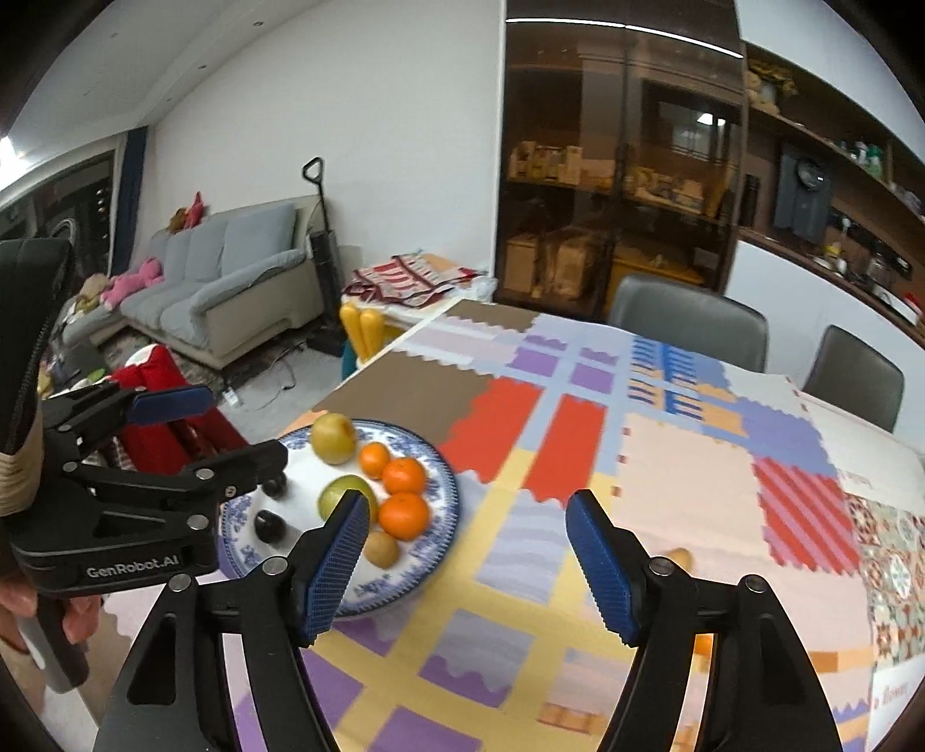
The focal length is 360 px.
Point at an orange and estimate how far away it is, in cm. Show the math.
Pixel: (403, 512)
Edges: (388, 498), (421, 534)
Apparent size = √((421 − 388)² + (534 − 498)²) = 49 px
True size ≈ 3.7 cm
Distance = focal length × true size / apparent size = 360 × 3.7 / 49 = 27.2 cm
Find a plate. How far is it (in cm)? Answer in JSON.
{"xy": [374, 588], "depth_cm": 22.3}
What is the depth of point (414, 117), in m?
1.29
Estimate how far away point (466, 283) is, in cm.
140.3
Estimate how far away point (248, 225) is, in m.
1.78
